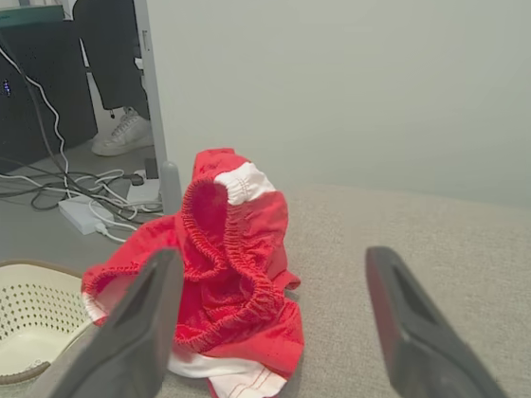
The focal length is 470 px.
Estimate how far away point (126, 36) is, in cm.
158.4
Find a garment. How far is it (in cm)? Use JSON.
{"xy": [239, 338], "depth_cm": 28.2}
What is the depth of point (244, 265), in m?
0.29
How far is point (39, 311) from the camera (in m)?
0.87
